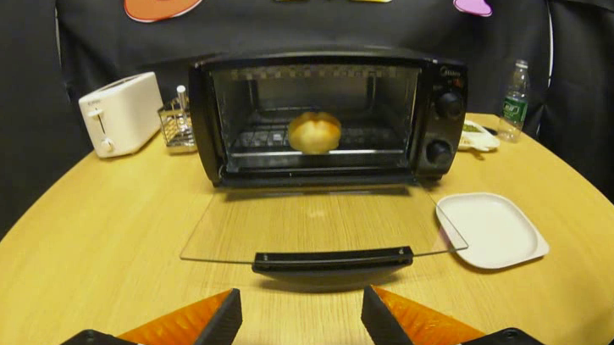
Q1. Estimate the domed golden bun's real width, not how big it looks in the image.
A1. 6.5cm

